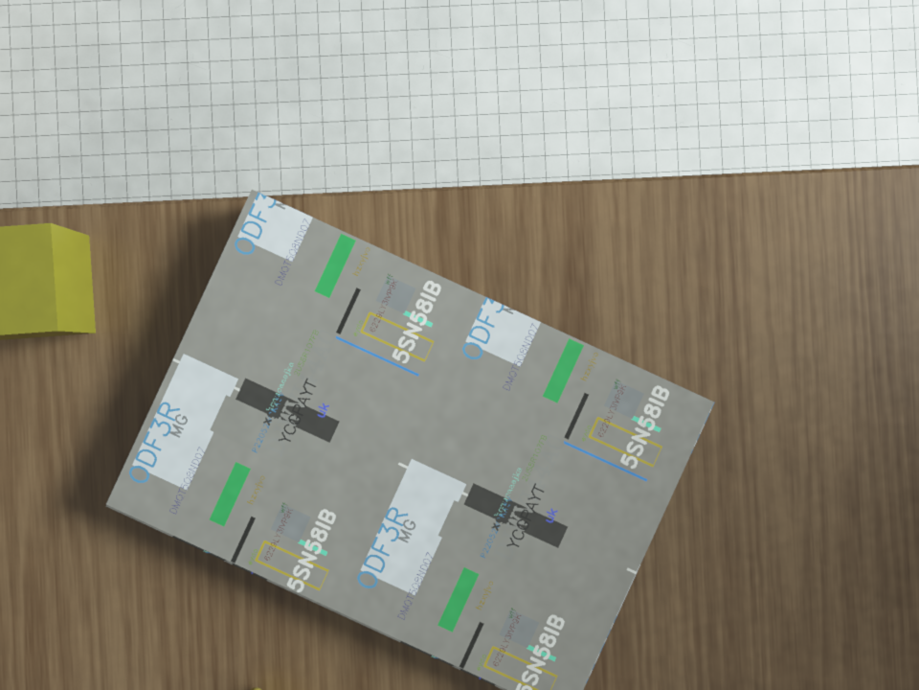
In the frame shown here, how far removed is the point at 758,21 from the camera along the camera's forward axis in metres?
1.090

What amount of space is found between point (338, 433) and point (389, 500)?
34mm

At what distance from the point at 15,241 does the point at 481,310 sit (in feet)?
0.602

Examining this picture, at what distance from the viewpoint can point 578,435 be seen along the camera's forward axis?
41.8 cm

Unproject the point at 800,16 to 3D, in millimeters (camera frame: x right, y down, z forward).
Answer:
(357, -343, 1090)

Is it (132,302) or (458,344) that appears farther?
(132,302)

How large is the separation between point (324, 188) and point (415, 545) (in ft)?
2.376

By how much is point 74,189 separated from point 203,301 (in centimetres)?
74.8

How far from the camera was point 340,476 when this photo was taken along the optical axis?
0.418 meters

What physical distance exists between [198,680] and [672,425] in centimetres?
22.7

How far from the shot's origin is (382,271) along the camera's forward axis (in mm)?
419

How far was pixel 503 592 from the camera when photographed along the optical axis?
41.8 cm

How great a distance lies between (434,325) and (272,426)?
0.251 ft

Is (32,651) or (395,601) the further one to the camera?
(32,651)

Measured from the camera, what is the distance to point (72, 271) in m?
0.424

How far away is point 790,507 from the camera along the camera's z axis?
445 millimetres

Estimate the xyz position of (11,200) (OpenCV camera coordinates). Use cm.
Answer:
(-46.8, -15.0, 108.9)

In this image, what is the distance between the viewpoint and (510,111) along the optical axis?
108.9 centimetres

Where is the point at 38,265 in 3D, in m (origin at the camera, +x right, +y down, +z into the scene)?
(-0.163, -0.031, 0.404)

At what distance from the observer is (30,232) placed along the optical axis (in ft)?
1.327
